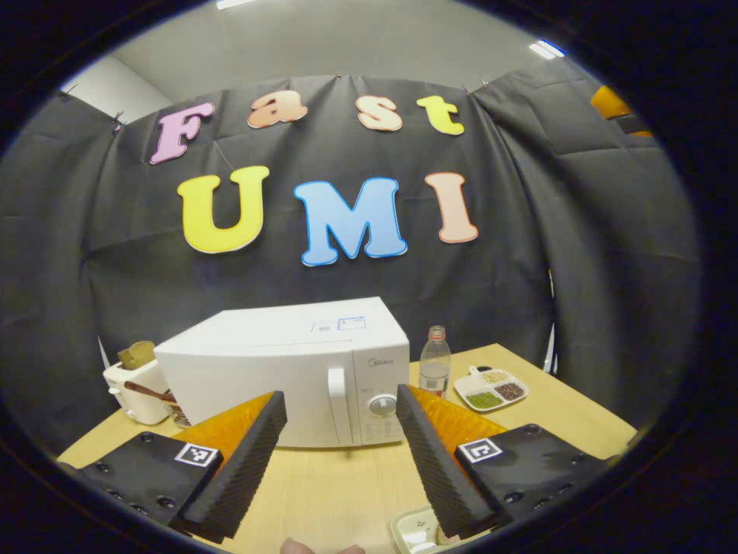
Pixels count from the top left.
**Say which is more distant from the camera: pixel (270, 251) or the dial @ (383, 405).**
Given pixel (270, 251) and the dial @ (383, 405), the farther one from the lens is pixel (270, 251).

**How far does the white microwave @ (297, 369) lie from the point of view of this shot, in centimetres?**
The camera sees the white microwave @ (297, 369) at a depth of 31.5 centimetres.

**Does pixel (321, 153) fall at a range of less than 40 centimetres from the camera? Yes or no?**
no

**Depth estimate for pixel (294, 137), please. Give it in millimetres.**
Looking through the camera, pixel (294, 137) is about 774 millimetres away.

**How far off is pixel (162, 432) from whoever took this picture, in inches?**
The estimated depth of pixel (162, 432) from the camera is 12.2 inches.

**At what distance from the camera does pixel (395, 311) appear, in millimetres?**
Relative to the camera, pixel (395, 311) sits at a depth of 869 millimetres.

